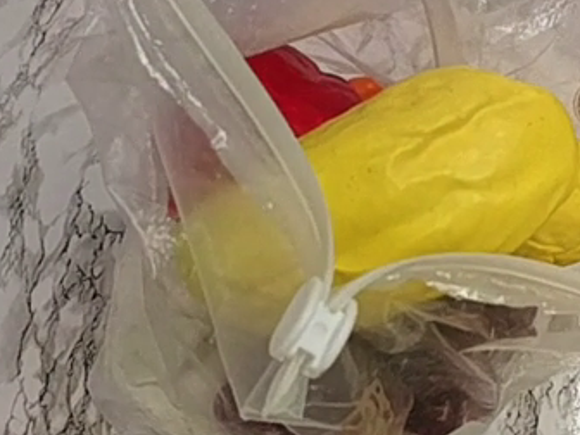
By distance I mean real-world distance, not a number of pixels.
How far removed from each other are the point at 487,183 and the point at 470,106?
0.81 inches

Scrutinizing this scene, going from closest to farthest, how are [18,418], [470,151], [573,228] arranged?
[470,151]
[573,228]
[18,418]

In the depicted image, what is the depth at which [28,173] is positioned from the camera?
1.209ft

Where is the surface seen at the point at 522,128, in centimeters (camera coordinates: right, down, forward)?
(5.9, -2.3, 13.9)

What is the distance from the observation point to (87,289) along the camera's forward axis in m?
0.315

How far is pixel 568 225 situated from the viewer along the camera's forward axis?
0.160 meters

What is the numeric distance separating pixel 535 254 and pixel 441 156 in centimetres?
5.3

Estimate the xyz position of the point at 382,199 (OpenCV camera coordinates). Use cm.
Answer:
(2.2, -0.4, 13.5)

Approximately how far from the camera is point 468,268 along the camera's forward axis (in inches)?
4.48

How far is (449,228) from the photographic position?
135 millimetres

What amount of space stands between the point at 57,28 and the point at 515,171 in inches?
17.03

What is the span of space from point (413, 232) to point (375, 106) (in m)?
0.036

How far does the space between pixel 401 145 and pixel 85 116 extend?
0.309m

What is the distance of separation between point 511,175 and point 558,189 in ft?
0.061

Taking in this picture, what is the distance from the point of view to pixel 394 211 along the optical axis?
13.5 centimetres

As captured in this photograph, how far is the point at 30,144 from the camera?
1.256ft

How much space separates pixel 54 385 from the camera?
0.286 metres

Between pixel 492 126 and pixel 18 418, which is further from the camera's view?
pixel 18 418

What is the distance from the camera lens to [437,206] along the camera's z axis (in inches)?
5.31

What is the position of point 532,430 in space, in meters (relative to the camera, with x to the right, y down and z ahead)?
(0.113, 0.100, 0.244)

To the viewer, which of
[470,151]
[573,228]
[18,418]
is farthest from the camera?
[18,418]

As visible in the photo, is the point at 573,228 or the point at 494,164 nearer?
the point at 494,164
